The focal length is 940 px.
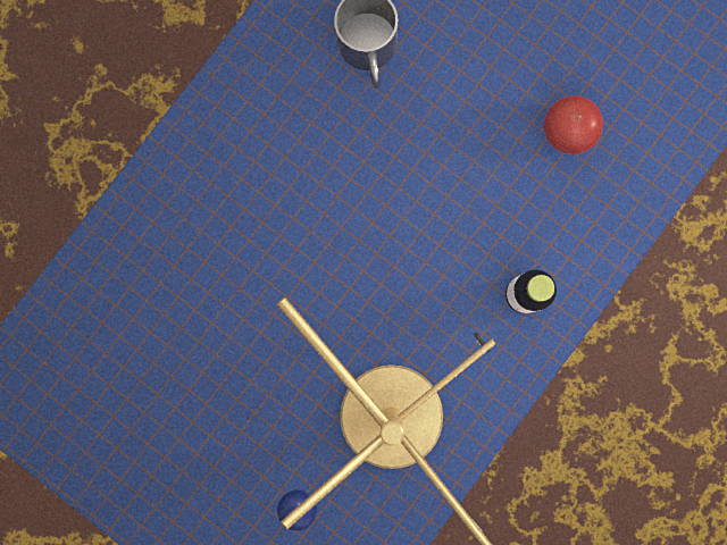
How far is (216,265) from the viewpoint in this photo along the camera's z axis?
1.233 m

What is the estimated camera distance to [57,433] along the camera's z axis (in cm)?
122.1

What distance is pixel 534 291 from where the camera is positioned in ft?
3.550

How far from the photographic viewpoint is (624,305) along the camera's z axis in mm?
1962

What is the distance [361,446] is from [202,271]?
307 millimetres

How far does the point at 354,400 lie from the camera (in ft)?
3.936

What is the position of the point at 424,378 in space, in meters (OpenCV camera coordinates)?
(0.078, 0.136, 1.201)

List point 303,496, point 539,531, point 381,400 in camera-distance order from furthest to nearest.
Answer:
1. point 539,531
2. point 381,400
3. point 303,496

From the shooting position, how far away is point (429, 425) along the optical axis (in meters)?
1.195

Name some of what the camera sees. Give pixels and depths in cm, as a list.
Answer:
- bottle (531, 292): 108.2 cm
- ball (293, 503): 99.2 cm
- mug (367, 33): 124.7 cm

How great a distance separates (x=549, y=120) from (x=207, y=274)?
1.580ft

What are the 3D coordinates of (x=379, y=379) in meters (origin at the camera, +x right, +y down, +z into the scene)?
(0.021, 0.137, 1.201)

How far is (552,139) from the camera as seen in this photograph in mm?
1188

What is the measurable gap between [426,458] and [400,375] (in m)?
0.112

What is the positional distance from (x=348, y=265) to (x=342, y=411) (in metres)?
0.189

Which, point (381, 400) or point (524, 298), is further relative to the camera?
point (381, 400)

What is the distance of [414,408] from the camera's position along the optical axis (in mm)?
1069

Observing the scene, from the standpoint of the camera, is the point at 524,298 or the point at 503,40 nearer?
the point at 524,298
